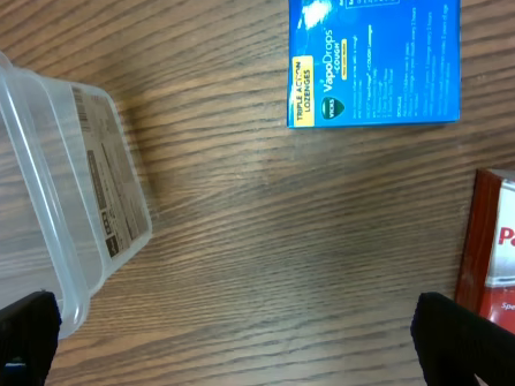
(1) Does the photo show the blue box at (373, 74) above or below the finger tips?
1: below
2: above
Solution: 2
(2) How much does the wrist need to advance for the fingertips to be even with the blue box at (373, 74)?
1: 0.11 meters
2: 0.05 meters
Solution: 1
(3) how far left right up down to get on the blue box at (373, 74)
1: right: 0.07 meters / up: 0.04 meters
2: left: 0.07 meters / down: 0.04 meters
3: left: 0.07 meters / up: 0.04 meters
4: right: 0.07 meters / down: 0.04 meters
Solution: 1
